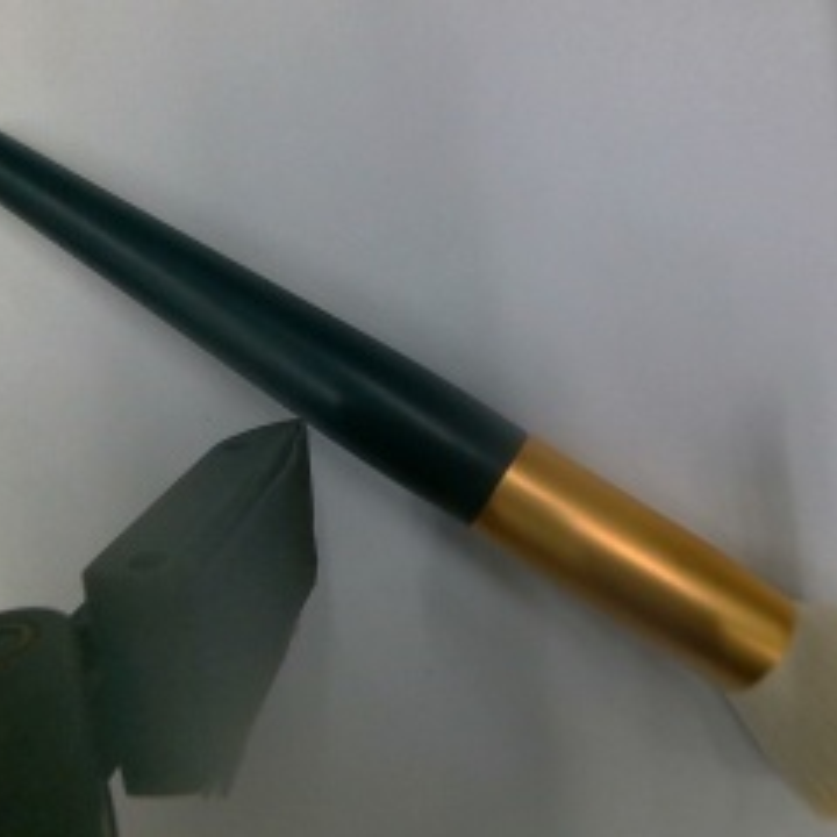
Input: how wide the gold ferrule near x=584, y=531 is? Tell me briefly.
Output: Measured across, the gold ferrule near x=584, y=531 comes to 15 millimeters.
Input: real length of the gold ferrule near x=584, y=531? Tell me briefly.
Output: The estimate for the length of the gold ferrule near x=584, y=531 is 46 millimeters.
Input: How far is the gold ferrule near x=584, y=531 from where the picture was taken? Tell me briefly.
Output: From where the picture was taken, the gold ferrule near x=584, y=531 is about 108 millimeters away.
